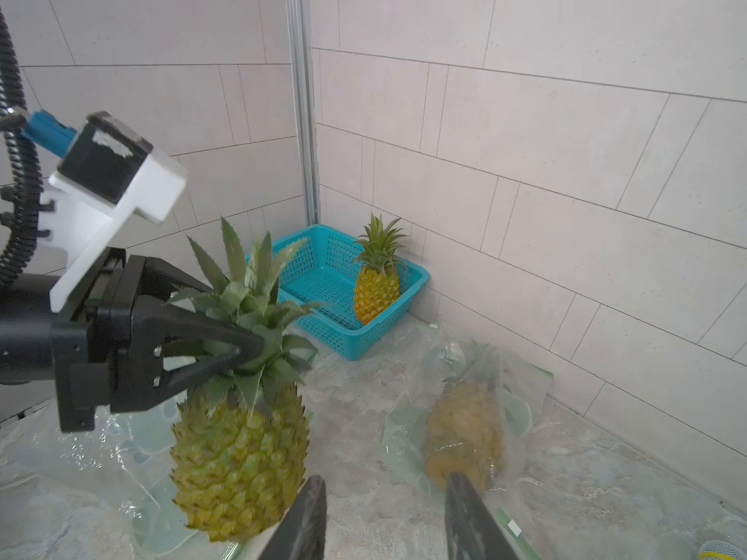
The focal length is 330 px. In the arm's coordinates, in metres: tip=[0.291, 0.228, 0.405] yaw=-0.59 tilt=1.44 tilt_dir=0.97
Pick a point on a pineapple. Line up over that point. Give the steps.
Pineapple: at (238, 461)
Spot straight below the gripper: below the picture
Offset right in the picture ≈ -0.106 m
Offset up in the picture ≈ 0.094 m
Picture right, in the arm's axes = (cos(yaw), sin(yaw)) = (cos(-0.59), sin(-0.59)) = (0.831, -0.556)
Picture up, in the arm's axes = (-sin(yaw), cos(yaw)) = (0.556, 0.831)
Move = offset right × picture right + offset up × picture up = -0.106 × (0.831, -0.556) + 0.094 × (0.556, 0.831) = (-0.036, 0.137) m
Goal = tip + move = (0.291, 0.228) + (-0.036, 0.137) = (0.255, 0.365) m
Length of the move = √((-0.036)² + 0.137²) = 0.142 m
Lined up already (within 0.02 m)? 0.142 ≥ 0.02, so no
